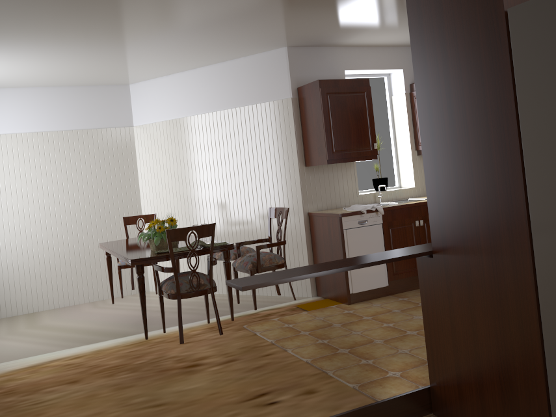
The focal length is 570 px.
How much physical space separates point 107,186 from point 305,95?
267 centimetres

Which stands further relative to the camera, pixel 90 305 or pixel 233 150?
pixel 90 305

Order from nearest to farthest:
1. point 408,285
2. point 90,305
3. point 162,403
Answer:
1. point 162,403
2. point 408,285
3. point 90,305

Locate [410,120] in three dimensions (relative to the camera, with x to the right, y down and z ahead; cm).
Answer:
(142, -95, 613)

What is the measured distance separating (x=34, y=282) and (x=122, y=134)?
1887mm

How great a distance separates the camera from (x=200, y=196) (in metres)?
6.29

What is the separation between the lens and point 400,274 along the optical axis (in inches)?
212

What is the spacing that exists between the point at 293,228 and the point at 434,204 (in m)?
3.13

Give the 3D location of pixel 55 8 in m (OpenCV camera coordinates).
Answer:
(-1.45, -1.30, 3.68)

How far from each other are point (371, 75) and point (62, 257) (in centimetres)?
396

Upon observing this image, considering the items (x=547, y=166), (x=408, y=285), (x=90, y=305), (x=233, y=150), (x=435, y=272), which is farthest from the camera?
(x=90, y=305)

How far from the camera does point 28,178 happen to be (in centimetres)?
629

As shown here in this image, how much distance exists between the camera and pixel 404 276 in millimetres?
5394

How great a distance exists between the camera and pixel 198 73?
6147 millimetres

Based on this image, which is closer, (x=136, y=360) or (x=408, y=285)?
(x=136, y=360)

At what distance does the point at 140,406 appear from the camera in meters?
3.37

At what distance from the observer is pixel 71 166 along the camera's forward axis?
6.48 meters

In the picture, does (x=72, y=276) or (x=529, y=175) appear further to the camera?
(x=72, y=276)

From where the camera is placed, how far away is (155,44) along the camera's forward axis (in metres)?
4.91

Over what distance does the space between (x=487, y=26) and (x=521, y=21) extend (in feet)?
0.54

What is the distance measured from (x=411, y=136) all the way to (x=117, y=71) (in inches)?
125

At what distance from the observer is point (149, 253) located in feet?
13.4

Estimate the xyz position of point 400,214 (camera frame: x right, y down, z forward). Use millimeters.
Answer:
(1147, 52, 5375)
